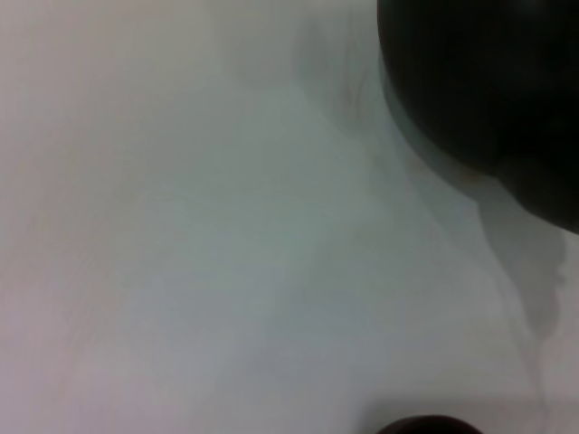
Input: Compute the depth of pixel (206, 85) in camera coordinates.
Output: From the lens, pixel (206, 85) is about 216 mm away.
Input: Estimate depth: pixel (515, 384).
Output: The distance from the camera to pixel (515, 384) is 203 mm.
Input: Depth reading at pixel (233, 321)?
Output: The distance from the camera to pixel (233, 321) is 191 mm.
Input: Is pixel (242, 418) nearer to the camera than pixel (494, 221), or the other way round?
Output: Depth-wise, of pixel (494, 221) and pixel (242, 418), the nearer is pixel (242, 418).
